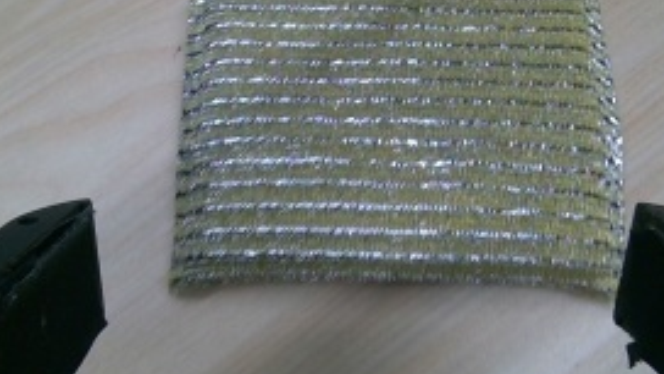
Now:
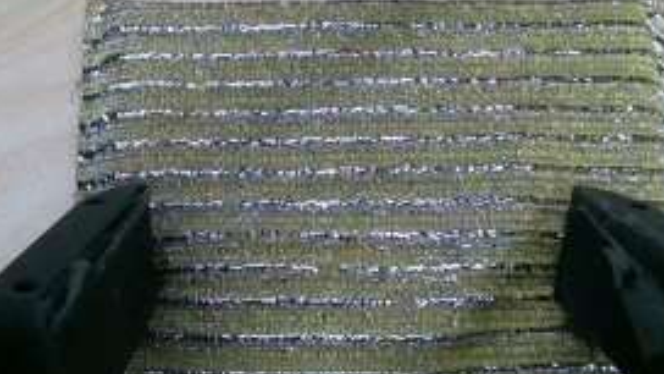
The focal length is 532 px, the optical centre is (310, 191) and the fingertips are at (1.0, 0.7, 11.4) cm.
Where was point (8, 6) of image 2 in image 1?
out of view
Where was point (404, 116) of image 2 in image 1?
[414, 67]
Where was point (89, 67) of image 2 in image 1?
[193, 33]
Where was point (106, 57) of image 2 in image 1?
[206, 26]
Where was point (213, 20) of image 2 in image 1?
[284, 2]
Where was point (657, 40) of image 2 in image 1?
[592, 26]
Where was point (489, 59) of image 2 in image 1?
[473, 33]
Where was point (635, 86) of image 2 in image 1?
[575, 53]
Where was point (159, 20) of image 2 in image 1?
[247, 1]
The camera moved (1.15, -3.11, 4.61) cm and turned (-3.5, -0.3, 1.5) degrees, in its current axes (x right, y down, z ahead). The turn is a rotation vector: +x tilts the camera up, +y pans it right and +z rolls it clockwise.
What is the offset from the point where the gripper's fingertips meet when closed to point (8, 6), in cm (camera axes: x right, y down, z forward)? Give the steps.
In image 1: out of view, so can't triangulate
Depth by eye: about 13.0 cm
Right of the camera = (x - centre x) * depth / focal length = (8 - 310) * 13.0 / 532 = -7.4 cm
Down from the camera = (y - centre y) * depth / focal length = (6 - 191) * 13.0 / 532 = -4.5 cm
From the fingertips = (right, down, depth) - fingertips = (-7.4, -4.5, 13.0) - (1.0, 0.7, 11.4) = (-8.4, -5.2, 1.6) cm
Between the fingers? no
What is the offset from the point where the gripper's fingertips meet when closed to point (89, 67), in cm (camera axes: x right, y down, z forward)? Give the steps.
In image 1: (193, 33)
Lens distortion: small
With the camera's turn undone = (193, 33) rotated by (3.5, 0.3, -1.5) degrees = (189, 0)
Disparity in x = 189 - 89 = 100 px
Pixels from centre = 189 - 310 = -121 px
Depth = (focal length * move right - pixels from centre * move ahead) / disparity = (532 * 1.15 - (-121) * 4.61) / 100 = (611.8 - (-557.81)) / 100 = 1169.61 / 100 = 11.7 cm
Right of the camera = (x - centre x) * depth / focal length = (89 - 310) * 11.7 / 532 = -4.9 cm
Down from the camera = (y - centre y) * depth / focal length = (67 - 191) * 11.7 / 532 = -2.7 cm
From the fingertips = (right, down, depth) - fingertips = (-4.9, -2.7, 11.7) - (1.0, 0.7, 11.4) = (-5.9, -3.4, 0.3) cm
Between the fingers? no
